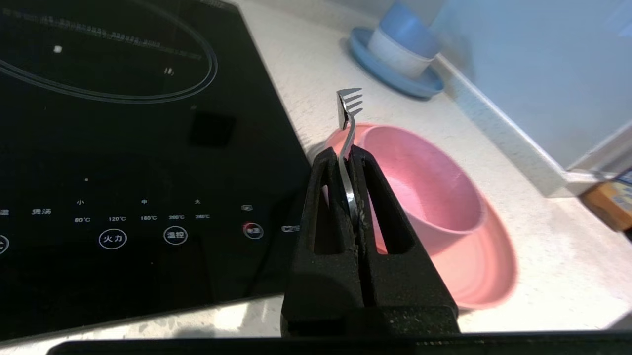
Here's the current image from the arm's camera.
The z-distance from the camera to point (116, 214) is 17 cm.
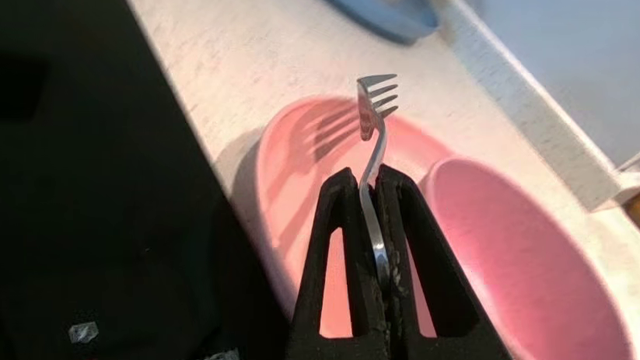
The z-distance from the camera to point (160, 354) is 14 cm.
